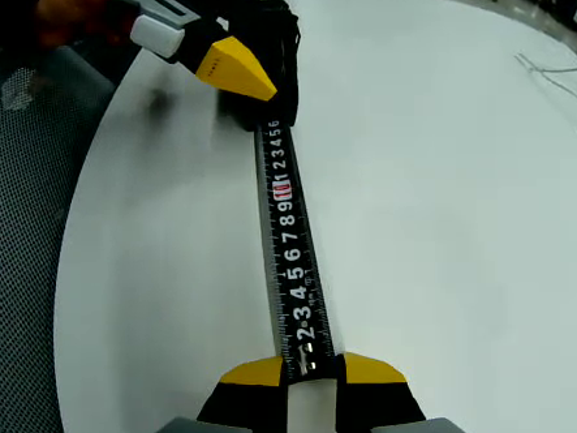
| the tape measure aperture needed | 23 millimetres |
